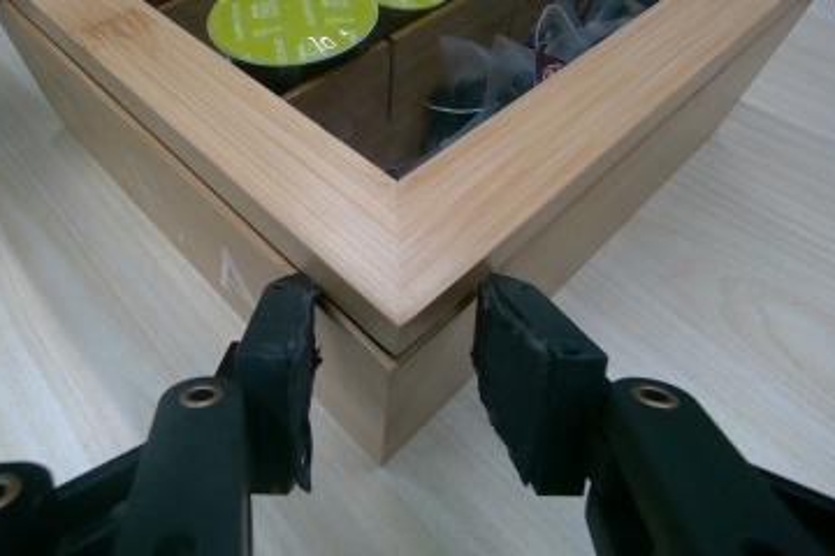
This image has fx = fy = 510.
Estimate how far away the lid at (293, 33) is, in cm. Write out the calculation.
True size ≈ 4.8 cm
Endpoints: (209, 33), (367, 33)
Size in the image = 367 − 209 = 158 px
Depth = focal length × true size / size in the image = 510 × 4.8 / 158 = 15.5 cm
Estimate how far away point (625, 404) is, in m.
0.064
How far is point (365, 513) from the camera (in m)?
0.150
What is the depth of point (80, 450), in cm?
16.2
